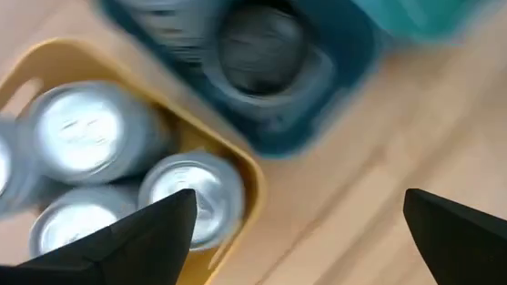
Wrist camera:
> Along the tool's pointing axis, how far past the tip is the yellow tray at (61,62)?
14.2 cm or so.
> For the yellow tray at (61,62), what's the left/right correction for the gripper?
For the yellow tray at (61,62): 18.1 cm to the left.
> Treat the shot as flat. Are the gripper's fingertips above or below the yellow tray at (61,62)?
The gripper's fingertips appear below the yellow tray at (61,62) in the shot.
